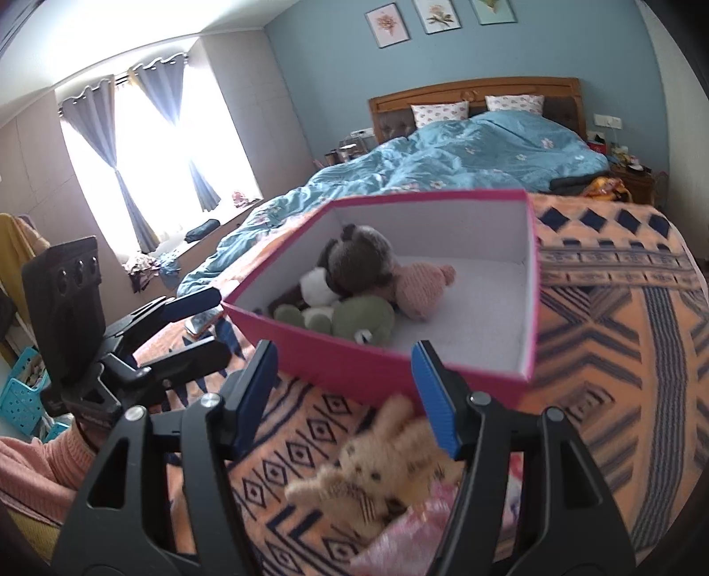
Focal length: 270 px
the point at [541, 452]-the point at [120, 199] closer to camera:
point at [541, 452]
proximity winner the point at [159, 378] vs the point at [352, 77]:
point at [159, 378]
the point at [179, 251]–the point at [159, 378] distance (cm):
235
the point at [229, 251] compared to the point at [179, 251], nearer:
point at [229, 251]
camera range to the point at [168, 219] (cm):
213
